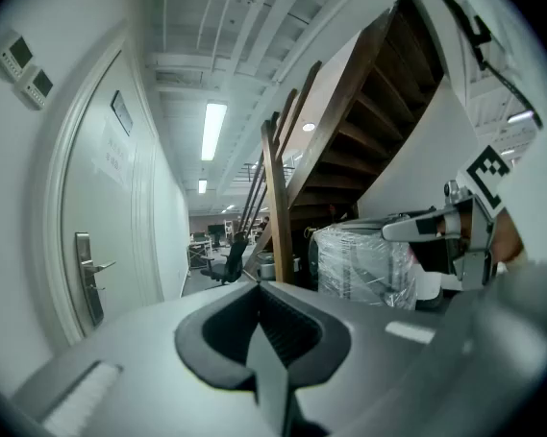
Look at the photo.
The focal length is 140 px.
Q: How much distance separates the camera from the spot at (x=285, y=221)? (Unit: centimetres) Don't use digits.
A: One hundred forty-five centimetres.
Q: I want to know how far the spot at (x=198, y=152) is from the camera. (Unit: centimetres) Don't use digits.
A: Two hundred twenty-four centimetres.
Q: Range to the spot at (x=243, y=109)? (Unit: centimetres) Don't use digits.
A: One hundred fifty centimetres.
